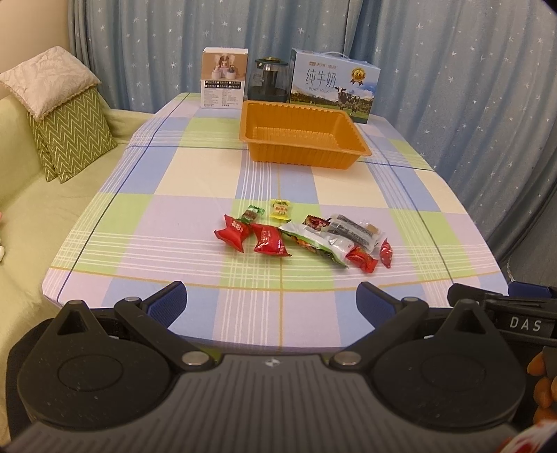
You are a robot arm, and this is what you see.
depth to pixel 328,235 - 37 centimeters
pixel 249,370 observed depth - 6 centimeters
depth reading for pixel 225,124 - 65 centimeters
